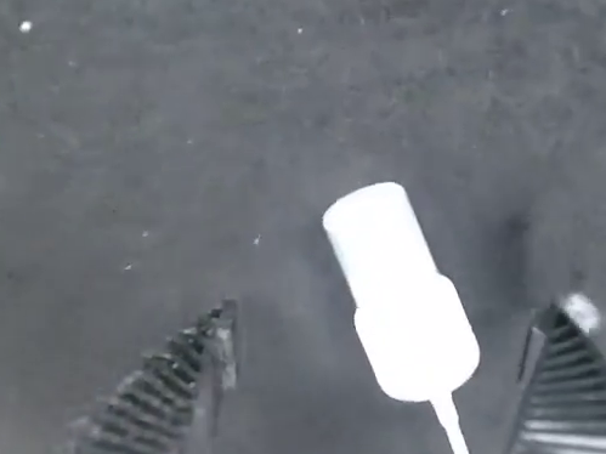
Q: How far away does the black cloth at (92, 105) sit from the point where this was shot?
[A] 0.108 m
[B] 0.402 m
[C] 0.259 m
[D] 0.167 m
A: A
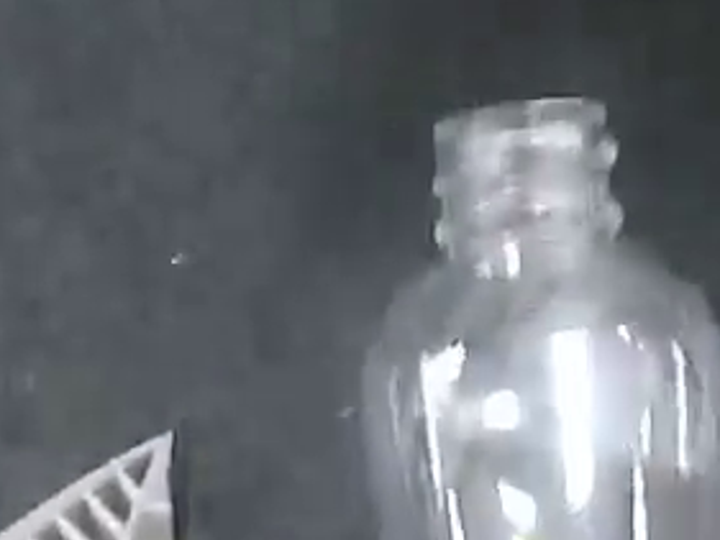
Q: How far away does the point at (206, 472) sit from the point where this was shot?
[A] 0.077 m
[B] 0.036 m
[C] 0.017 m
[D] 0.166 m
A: D
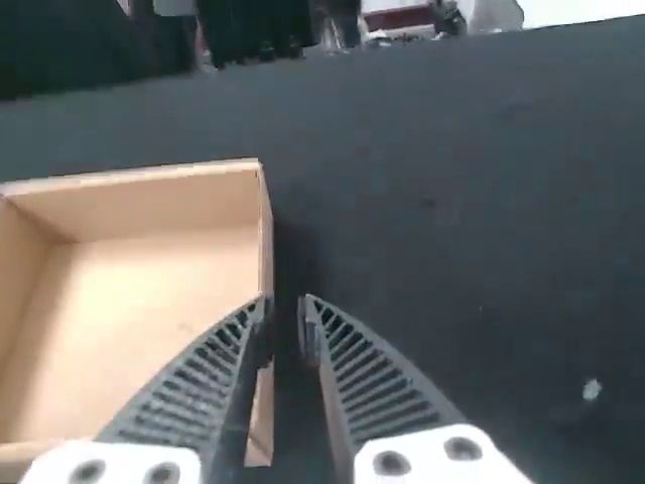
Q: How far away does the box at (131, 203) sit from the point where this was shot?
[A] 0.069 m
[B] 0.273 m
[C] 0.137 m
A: B
